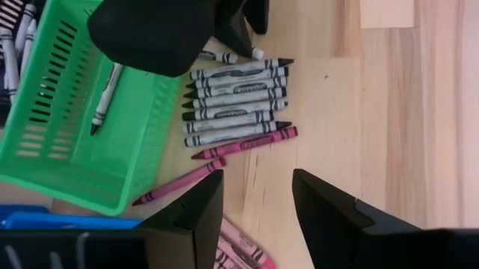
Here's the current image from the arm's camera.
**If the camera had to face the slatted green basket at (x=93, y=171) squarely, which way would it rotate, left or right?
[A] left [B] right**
[A]

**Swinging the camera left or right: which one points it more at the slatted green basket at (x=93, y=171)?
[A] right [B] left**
[B]

